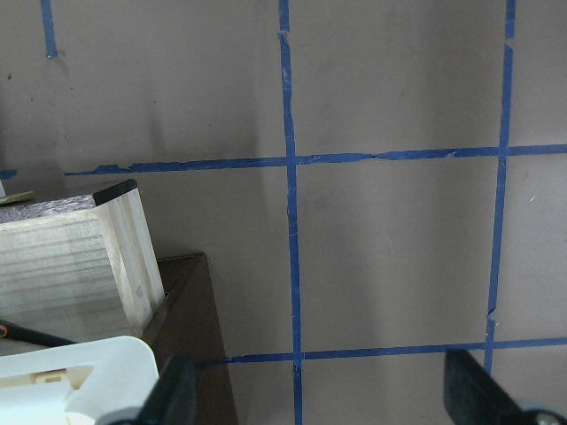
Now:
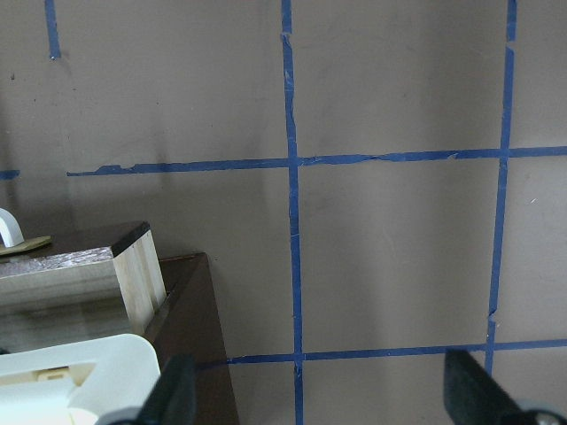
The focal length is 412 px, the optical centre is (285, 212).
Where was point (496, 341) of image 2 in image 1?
[495, 340]
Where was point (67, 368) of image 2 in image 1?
[65, 371]
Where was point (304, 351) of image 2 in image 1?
[303, 350]
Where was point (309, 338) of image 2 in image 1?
[308, 337]
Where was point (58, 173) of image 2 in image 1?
[55, 173]
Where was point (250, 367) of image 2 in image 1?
[249, 367]
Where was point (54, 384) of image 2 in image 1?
[52, 387]
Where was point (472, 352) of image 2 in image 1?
[472, 351]
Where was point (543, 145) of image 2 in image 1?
[542, 143]
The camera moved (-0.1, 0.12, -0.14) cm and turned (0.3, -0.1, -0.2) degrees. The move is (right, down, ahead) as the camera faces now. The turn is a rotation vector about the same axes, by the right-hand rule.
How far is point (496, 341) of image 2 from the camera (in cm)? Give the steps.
Match in image 1: (495, 340)
Lens distortion: small
Without the rotation = (495, 340) rotated by (-0.3, 0.1, 0.2) degrees = (496, 343)
Disparity in y = 343 - 341 = 2 px, too small to triangulate
Estimated depth: about 50.8 cm
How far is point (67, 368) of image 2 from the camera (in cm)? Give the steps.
Match in image 1: (65, 371)
Lens distortion: small
Without the rotation = (65, 371) rotated by (-0.3, 0.1, 0.2) degrees = (65, 373)
Disparity in y = 373 - 368 = 5 px, too small to triangulate
Estimated depth: about 24.5 cm
